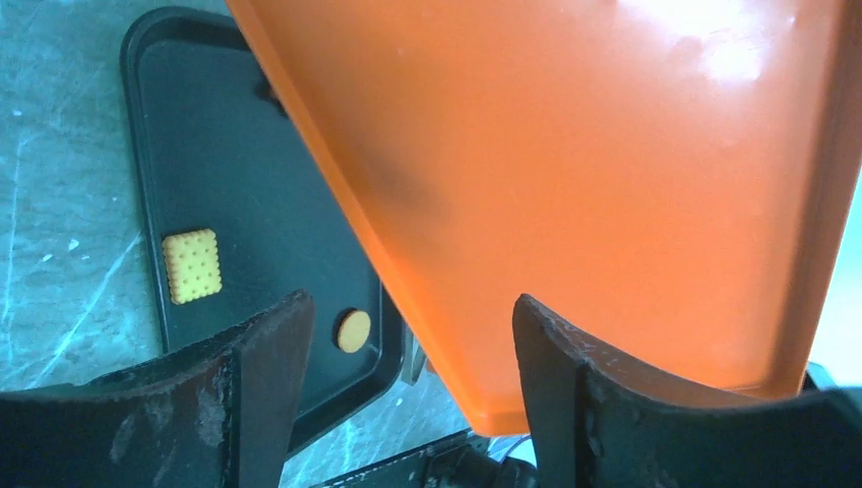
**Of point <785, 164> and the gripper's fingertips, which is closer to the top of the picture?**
Point <785, 164> is closer to the top edge than the gripper's fingertips.

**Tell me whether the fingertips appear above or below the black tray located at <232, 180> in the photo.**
In the photo, the fingertips are below the black tray located at <232, 180>.

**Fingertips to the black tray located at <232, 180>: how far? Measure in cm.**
Distance is 22.4 cm.

